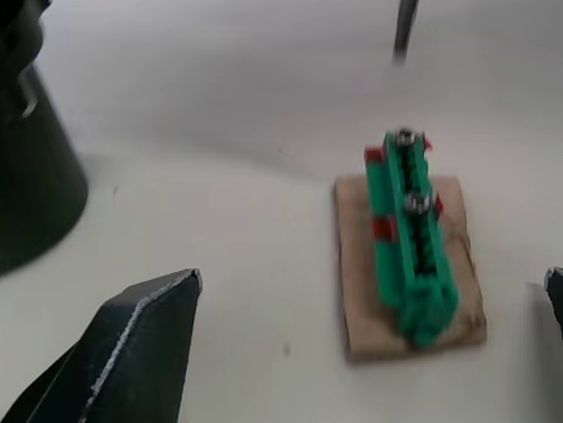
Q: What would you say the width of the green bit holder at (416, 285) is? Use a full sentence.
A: Width-wise, the green bit holder at (416, 285) comes in at 1.3 cm.
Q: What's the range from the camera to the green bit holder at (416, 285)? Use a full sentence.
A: In camera coordinates, the green bit holder at (416, 285) has a depth of 9.0 cm.
